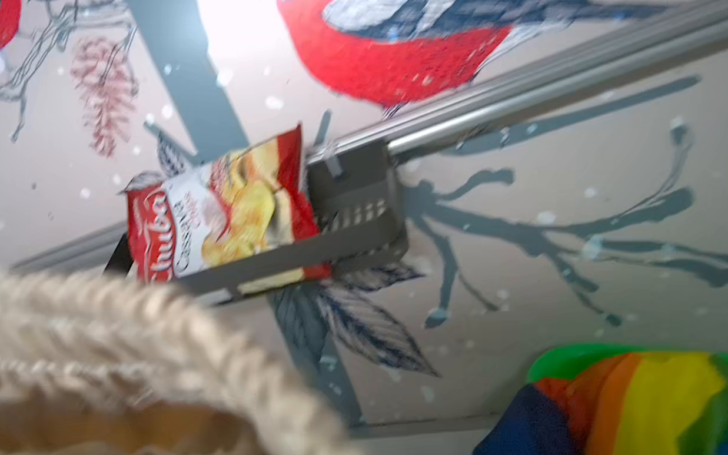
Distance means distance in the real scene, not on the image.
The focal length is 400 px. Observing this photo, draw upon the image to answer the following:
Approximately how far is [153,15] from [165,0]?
26mm

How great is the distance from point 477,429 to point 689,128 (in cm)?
42.8

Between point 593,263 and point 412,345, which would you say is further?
point 412,345

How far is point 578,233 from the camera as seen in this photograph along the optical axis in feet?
1.799

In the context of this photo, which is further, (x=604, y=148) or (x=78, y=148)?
(x=78, y=148)

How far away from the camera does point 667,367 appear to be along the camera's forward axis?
369mm

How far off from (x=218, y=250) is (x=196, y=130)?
0.668 feet

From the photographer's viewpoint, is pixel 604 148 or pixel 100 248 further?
pixel 100 248

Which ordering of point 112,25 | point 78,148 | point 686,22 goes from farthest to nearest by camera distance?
1. point 78,148
2. point 112,25
3. point 686,22

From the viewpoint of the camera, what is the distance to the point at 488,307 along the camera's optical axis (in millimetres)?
601

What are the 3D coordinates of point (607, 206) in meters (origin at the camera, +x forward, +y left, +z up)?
(0.531, -0.278, 0.025)

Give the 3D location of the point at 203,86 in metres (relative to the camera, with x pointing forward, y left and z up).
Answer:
(0.518, 0.226, 0.185)

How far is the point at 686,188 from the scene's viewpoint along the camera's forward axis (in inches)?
20.21

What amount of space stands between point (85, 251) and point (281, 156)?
401 mm

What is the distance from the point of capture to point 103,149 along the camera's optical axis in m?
0.561

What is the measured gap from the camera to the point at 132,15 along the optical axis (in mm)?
488

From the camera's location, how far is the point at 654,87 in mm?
476

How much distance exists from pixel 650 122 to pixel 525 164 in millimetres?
123

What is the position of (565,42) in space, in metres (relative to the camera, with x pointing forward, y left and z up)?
(0.466, -0.208, 0.186)

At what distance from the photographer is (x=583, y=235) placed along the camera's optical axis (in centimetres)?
54.8

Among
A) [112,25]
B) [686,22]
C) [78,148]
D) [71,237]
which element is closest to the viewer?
[686,22]

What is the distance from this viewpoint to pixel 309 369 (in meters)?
0.675

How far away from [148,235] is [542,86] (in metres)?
0.493
